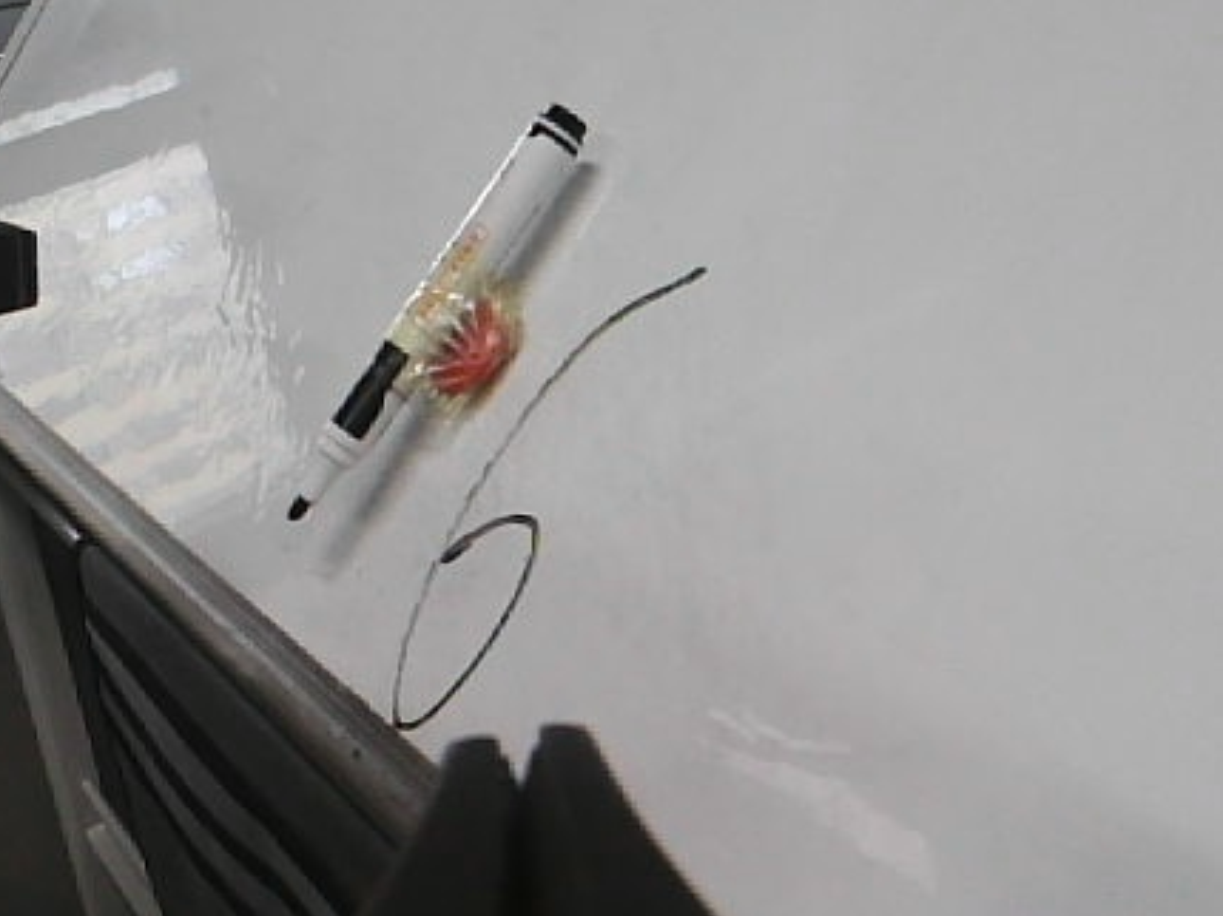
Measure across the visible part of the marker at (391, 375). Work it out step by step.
Physical size ≈ 14.1 cm
Edges: (291, 519), (576, 114)
Apparent size = √((576 - 291)² + (519 - 114)²) = 495 px
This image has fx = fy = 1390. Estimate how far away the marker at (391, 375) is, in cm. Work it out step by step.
Distance from the camera = focal length · physical size / apparent size = 1390 · 14.1 / 495 = 39.6 cm
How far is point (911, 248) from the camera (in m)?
0.312
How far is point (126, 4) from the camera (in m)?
0.745
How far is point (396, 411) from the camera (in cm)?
40.0
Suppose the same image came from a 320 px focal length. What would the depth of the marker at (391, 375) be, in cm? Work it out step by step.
Distance from the camera = focal length · physical size / apparent size = 320 · 14.1 / 495 = 9.1 cm
